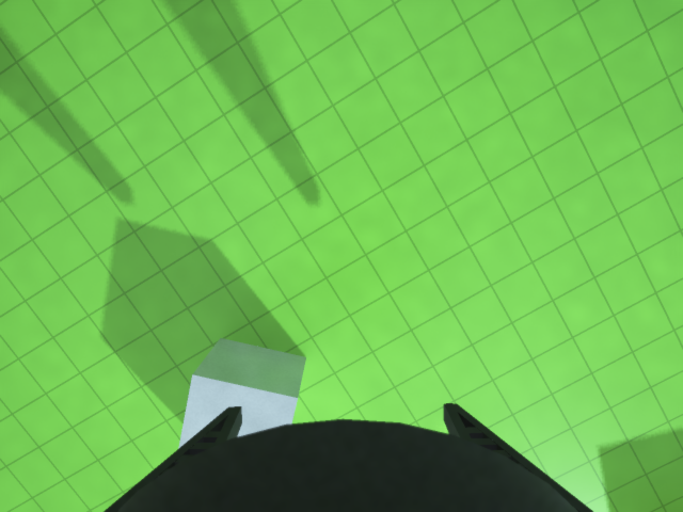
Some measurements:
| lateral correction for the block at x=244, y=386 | left |
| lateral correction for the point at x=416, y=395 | right |
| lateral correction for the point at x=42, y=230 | left |
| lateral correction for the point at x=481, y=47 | right |
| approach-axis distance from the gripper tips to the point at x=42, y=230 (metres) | 0.044 |
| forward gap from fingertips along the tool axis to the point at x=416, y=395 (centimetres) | 4.2 |
